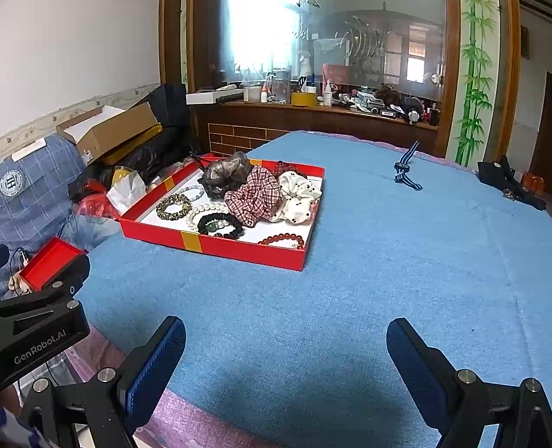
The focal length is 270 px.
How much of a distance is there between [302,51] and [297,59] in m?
0.05

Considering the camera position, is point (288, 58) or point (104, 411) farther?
point (288, 58)

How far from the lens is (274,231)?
1.183 ft

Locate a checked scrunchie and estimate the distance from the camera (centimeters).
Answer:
(254, 198), 35.9 centimeters

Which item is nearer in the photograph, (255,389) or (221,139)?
(255,389)

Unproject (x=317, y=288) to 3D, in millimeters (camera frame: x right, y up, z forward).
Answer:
(44, -69, 275)

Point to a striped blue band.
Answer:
[402,171]

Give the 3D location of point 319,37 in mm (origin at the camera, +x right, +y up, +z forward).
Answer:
(190, 877, 1002)

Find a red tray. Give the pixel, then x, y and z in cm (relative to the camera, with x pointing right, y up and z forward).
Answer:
(213,246), at (-7.4, -2.6, 31.0)

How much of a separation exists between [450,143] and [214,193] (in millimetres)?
1038

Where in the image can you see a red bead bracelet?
[281,242]

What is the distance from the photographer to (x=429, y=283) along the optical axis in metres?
0.27

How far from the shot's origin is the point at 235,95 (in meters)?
1.17

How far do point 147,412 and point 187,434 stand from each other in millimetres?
122

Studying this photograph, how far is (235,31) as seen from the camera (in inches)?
46.44

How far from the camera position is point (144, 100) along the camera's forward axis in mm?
1321

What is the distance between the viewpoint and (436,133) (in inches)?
32.88

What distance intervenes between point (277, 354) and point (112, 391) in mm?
170

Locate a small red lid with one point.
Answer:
[48, 266]

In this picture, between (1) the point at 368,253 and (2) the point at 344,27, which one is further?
(2) the point at 344,27

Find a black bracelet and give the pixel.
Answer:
(221, 223)

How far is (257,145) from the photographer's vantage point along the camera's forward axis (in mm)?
1194

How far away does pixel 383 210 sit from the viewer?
42.5cm
